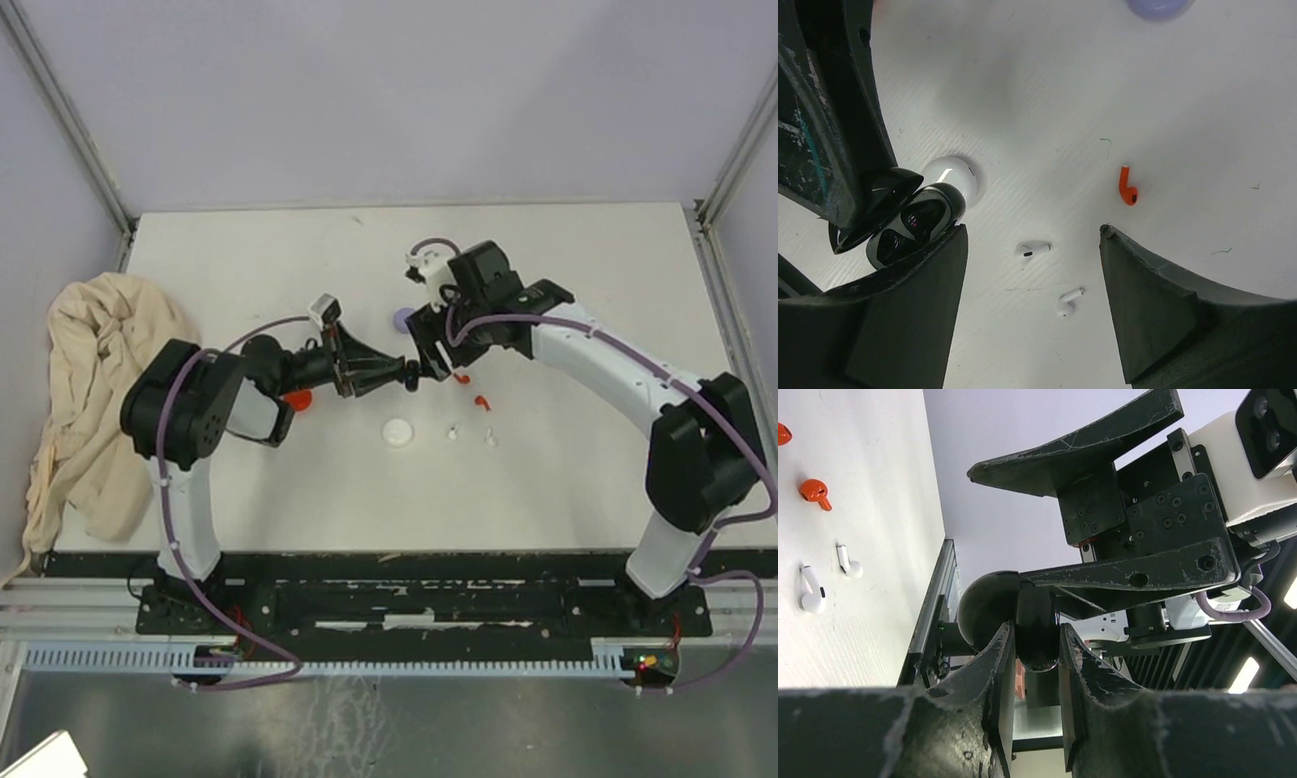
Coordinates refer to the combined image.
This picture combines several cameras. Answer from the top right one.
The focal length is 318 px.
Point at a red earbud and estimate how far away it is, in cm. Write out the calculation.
Pixel: (1124, 187)
Edge pixels: (1121, 171), (1133, 204)
Size in the image = √((1133 − 1121)² + (204 − 171)²) = 35 px
True size ≈ 2.9 cm
Distance from the camera = focal length × true size ÷ size in the image = 318 × 2.9 ÷ 35 = 26.3 cm
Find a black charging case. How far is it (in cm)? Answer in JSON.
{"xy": [912, 223], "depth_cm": 12.6}
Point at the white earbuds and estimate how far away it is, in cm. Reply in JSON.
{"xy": [1033, 250], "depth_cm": 28.0}
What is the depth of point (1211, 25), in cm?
23.0
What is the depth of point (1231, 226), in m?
0.258
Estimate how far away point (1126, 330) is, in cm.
10.8
